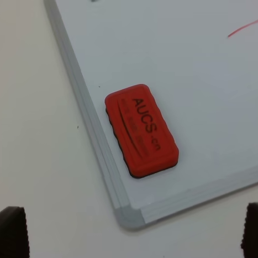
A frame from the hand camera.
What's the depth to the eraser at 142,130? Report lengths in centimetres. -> From the viewpoint of this photo, the eraser at 142,130 is 36 centimetres away.
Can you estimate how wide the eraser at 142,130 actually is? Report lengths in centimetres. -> Measured across, the eraser at 142,130 comes to 6 centimetres.
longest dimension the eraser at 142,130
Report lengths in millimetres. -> Taking its longest dimension, the eraser at 142,130 measures about 105 millimetres.
